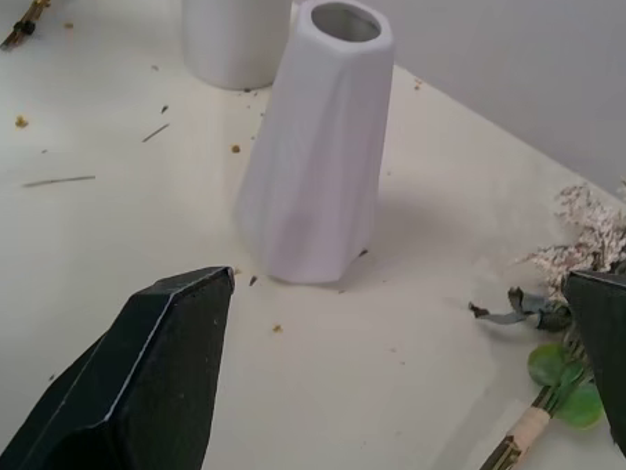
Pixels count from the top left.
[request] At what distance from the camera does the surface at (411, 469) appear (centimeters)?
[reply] 27.3
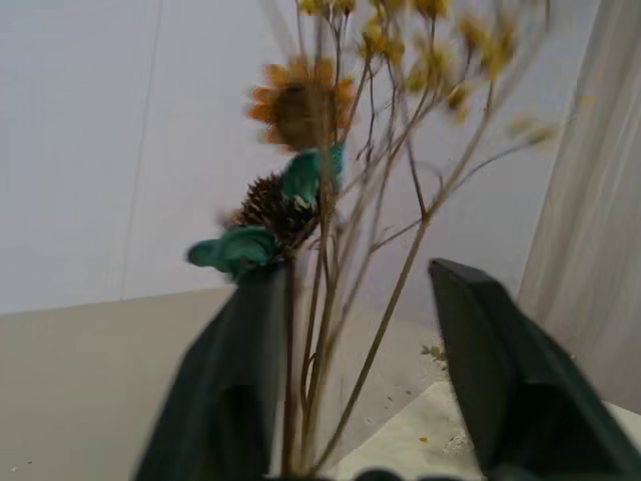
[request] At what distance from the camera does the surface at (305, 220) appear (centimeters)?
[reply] 11.0
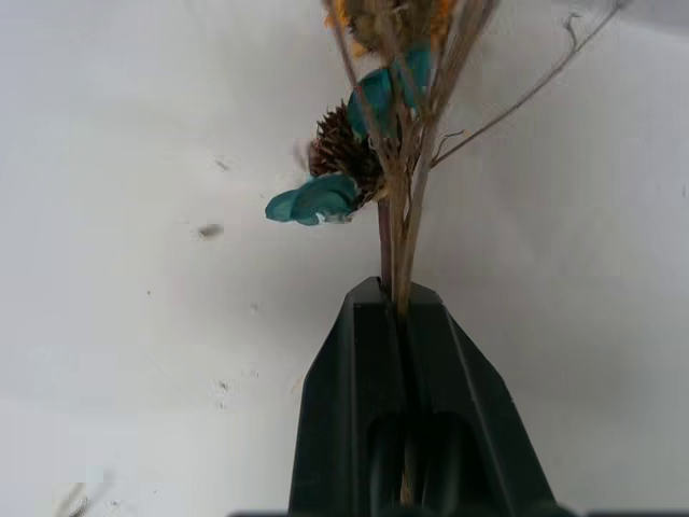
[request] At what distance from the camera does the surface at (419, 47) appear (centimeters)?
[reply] 9.2
